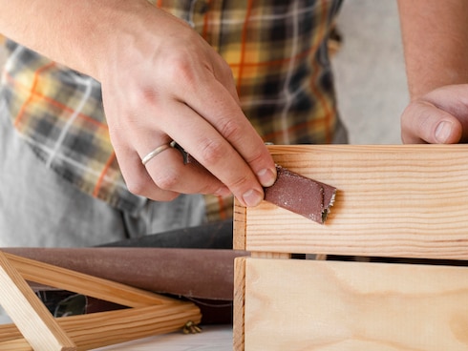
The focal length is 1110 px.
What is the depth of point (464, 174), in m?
0.774
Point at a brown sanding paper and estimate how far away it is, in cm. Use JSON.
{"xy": [301, 195], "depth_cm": 79.6}
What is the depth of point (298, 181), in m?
0.800
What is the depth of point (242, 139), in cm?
79.0
